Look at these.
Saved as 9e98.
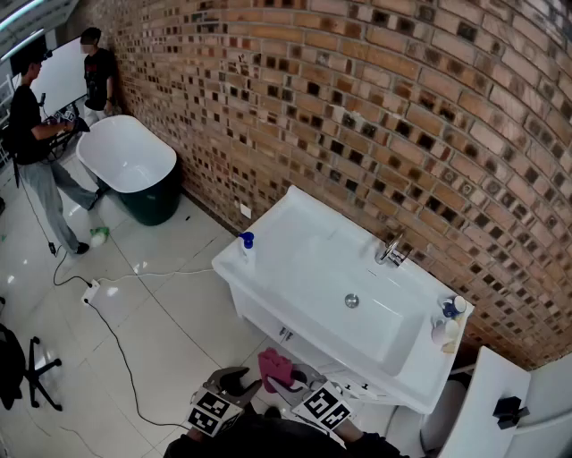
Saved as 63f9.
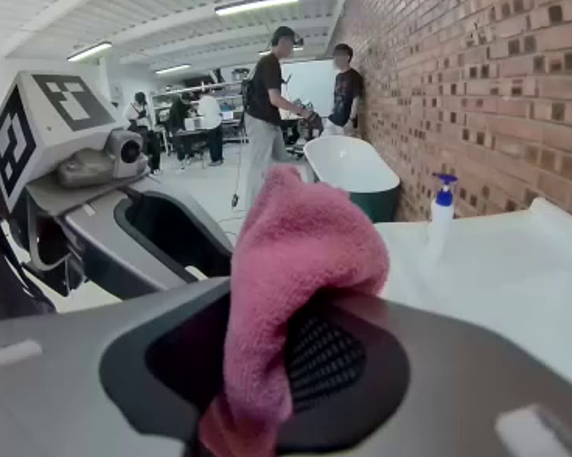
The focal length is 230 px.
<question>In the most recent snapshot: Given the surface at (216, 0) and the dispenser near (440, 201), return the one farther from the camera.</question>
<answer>Seen from the camera, of the surface at (216, 0) and the dispenser near (440, 201) the further one is the surface at (216, 0).</answer>
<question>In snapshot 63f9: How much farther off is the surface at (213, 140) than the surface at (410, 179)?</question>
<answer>Along the optical axis, the surface at (213, 140) is offset behind the surface at (410, 179) by 2.79 m.</answer>
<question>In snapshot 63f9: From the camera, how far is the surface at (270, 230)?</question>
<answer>The camera is separated from the surface at (270, 230) by 0.09 m.</answer>
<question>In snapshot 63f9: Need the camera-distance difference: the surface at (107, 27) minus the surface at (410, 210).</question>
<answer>From the camera, the surface at (107, 27) is more distant than the surface at (410, 210) by 0.97 m.</answer>
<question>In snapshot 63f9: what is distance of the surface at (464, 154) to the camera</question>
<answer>Looking through the camera, the surface at (464, 154) is about 0.84 m away.</answer>
